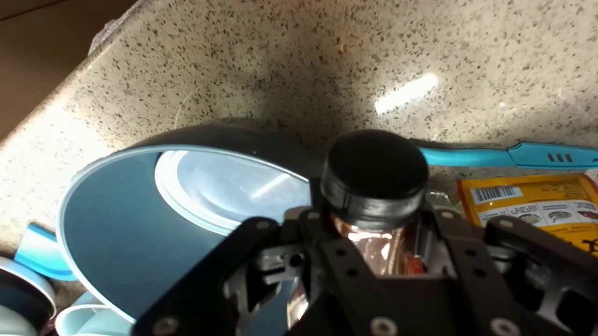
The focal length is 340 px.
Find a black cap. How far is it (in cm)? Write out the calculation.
Pixel: (374, 176)
Endpoints: (323, 169), (424, 190)
Size in the image = √((424 - 323)² + (190 - 169)²) = 103 px
Physical size ≈ 3.7 cm
Distance from the camera = focal length · physical size / size in the image = 340 · 3.7 / 103 = 12.2 cm
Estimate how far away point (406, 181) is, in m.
0.124
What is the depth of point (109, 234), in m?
0.318
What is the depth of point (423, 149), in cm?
33.1
